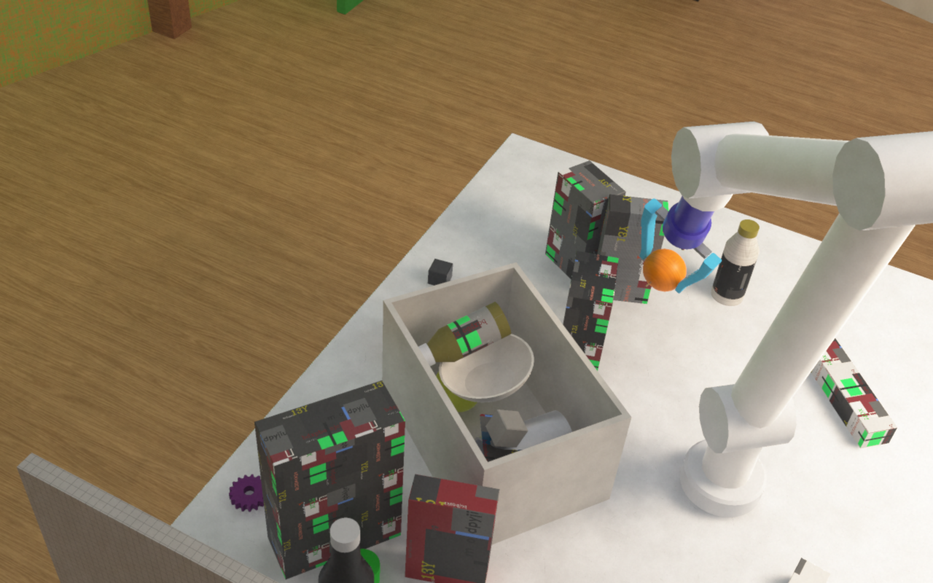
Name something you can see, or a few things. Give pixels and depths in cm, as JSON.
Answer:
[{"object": "block", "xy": [506, 428], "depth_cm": 128.6}, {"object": "bottle", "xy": [737, 264], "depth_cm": 162.0}]

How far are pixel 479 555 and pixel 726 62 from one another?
2.811 m

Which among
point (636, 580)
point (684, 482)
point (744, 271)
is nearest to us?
point (636, 580)

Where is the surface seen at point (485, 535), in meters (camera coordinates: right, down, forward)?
(0.021, 0.279, 1.201)

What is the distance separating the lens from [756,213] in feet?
10.045

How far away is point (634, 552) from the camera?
1339mm

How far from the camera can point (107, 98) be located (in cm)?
326.7

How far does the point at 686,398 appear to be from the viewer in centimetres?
153.2

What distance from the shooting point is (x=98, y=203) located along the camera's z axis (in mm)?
2903

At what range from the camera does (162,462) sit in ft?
7.531

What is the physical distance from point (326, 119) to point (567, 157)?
1484 millimetres

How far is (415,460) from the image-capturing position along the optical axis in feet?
4.657

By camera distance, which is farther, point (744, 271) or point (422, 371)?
point (744, 271)

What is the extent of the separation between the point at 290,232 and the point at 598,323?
1.572 metres

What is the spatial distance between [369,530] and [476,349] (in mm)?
271

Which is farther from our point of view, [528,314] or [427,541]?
[528,314]

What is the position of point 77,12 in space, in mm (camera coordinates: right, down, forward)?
(-1224, -878, 3321)

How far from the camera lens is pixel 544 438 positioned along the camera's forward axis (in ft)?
4.377
